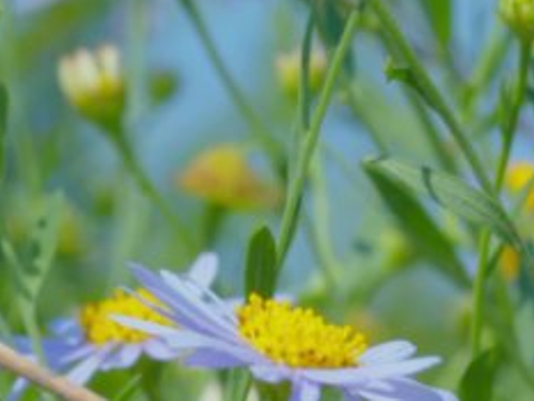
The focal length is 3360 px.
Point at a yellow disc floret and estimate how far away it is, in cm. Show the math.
Position in the image: (299, 335)
Endpoints: (239, 315), (363, 354)
Size in pixels = √((363 − 239)² + (354 − 315)²) = 130 px
True size ≈ 1.1 cm
Distance = focal length × true size / size in pixels = 3360 × 1.1 / 130 = 28.4 cm
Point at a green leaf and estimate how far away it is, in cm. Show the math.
Position in the image: (448, 195)
Endpoints: (370, 159), (516, 230)
Size in pixels = √((516 − 370)² + (230 − 159)²) = 162 px
True size ≈ 1.5 cm
Distance = focal length × true size / size in pixels = 3360 × 1.5 / 162 = 31.1 cm
